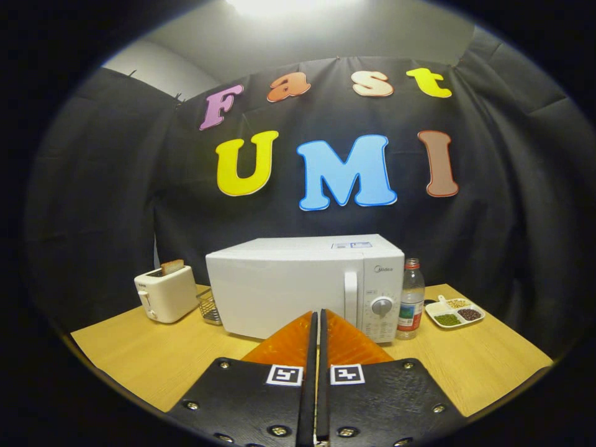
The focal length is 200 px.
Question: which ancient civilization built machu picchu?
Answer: the inca

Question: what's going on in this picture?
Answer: a gripper with orange fingertips points at a wooden table holding kitchen items, with colorful letters on a black curtain behind it.

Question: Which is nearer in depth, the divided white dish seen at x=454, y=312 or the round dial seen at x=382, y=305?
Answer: The round dial.

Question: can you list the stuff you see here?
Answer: microwave, toaster with bread, bottle, divided dish, wire basket, colorful letters, black curtain, gripper

